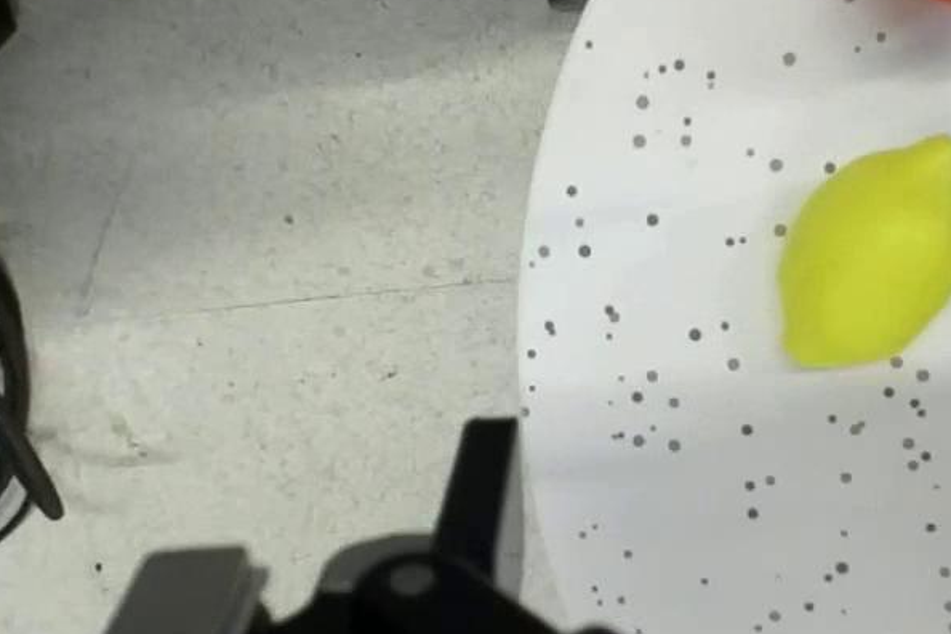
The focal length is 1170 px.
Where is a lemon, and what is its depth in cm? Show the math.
Location: (878, 252)
Edge pixels: (854, 160), (893, 356)
Apparent size = √((893 − 854)² + (356 − 160)²) = 200 px
True size ≈ 4.6 cm
Distance from the camera = focal length × true size / apparent size = 1170 × 4.6 / 200 = 26.9 cm
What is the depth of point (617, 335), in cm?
29.0
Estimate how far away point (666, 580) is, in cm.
30.2
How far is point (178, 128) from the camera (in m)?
0.90
